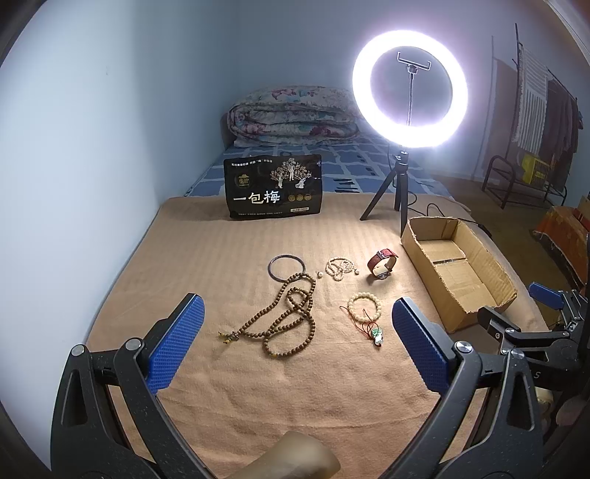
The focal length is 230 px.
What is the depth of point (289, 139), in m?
1.142
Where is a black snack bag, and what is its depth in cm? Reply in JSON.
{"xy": [263, 186], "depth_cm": 53.4}
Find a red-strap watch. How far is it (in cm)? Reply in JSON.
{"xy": [371, 265], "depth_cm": 39.0}
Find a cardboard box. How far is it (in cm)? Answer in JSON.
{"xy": [461, 276], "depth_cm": 38.2}
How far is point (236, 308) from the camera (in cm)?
35.4
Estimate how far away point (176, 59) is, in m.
0.526
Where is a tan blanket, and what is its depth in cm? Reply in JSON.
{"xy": [361, 398], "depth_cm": 23.0}
